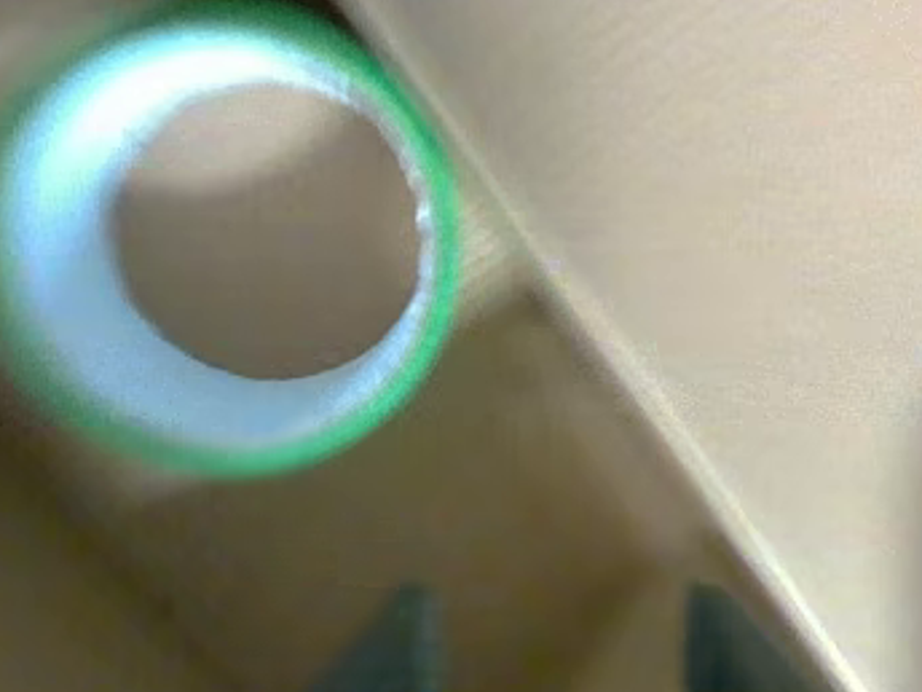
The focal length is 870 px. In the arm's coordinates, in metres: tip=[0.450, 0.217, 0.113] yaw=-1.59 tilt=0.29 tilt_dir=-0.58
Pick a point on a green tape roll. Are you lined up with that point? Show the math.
Green tape roll: at (215, 425)
Where the gripper would land: (486, 356)
Offset right in the image ~ -0.061 m
Offset up in the image ~ -0.009 m
Image right, in the arm's axes = (cos(yaw), sin(yaw)) = (cos(-1.59), sin(-1.59)) = (-0.019, -1.000)
Image up, in the arm's axes = (-sin(yaw), cos(yaw)) = (1.000, -0.019)
Move = offset right * image right + offset up * image up = -0.061 * (-0.019, -1.000) + (-0.009) * (1.000, -0.019) = (-0.008, 0.061) m
Goal = tip + move = (0.450, 0.217) + (-0.008, 0.061) = (0.442, 0.278) m
Distance to move = sqrt((-0.008)**2 + 0.061**2) = 0.062 m
Lined up (within 0.02 m)? 0.062 >= 0.02, so no
